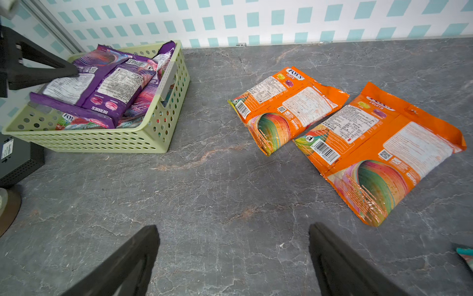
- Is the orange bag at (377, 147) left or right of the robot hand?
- right
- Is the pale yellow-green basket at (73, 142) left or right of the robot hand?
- left
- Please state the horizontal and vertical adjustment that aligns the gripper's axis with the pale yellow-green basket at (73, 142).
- 29.8 centimeters left, 4.7 centimeters down
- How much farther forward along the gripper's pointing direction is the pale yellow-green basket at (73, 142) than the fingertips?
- 20.9 centimeters
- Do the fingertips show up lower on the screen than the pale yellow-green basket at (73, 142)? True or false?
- true
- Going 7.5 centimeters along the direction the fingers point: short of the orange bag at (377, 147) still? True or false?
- true
